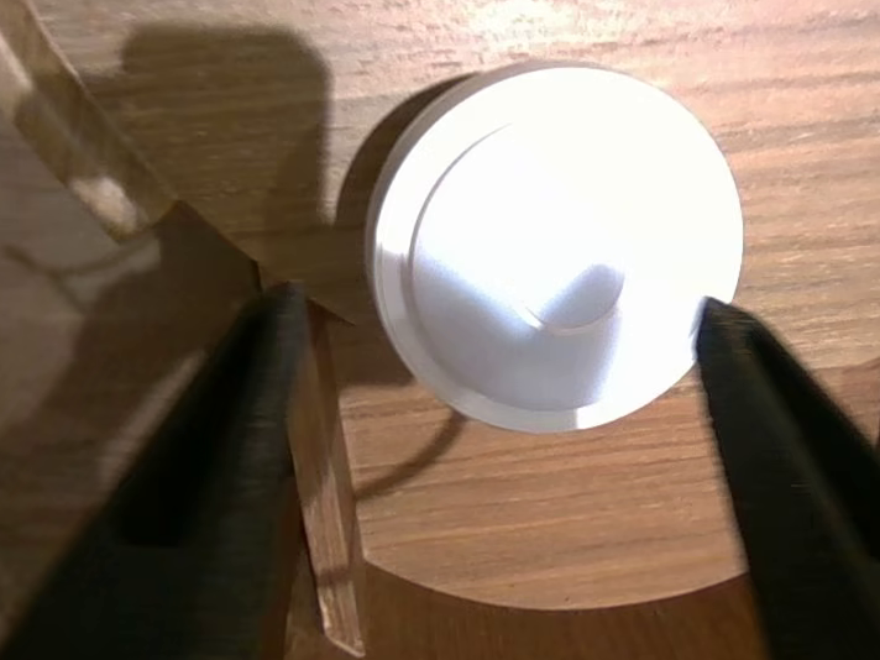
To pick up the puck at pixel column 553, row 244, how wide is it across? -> About 7.5 cm.
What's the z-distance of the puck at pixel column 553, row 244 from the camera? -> I'd say 15.2 cm.
